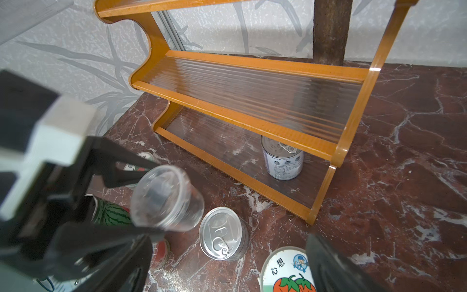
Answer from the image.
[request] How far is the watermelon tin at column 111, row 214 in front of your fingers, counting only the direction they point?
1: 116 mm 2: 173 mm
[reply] 2: 173 mm
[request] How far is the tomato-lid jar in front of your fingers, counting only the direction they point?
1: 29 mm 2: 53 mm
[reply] 2: 53 mm
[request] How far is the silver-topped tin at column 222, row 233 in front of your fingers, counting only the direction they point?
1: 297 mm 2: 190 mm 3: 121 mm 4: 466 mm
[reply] 3: 121 mm
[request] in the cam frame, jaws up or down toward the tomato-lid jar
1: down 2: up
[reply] 1: down
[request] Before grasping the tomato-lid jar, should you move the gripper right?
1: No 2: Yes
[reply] 2: Yes
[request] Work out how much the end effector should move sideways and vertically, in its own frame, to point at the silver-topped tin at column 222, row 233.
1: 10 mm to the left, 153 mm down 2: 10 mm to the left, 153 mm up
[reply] 1: 10 mm to the left, 153 mm down
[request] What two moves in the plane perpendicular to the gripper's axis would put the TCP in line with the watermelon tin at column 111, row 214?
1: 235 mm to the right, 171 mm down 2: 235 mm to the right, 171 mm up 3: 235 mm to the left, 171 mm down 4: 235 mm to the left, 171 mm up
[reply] 3: 235 mm to the left, 171 mm down
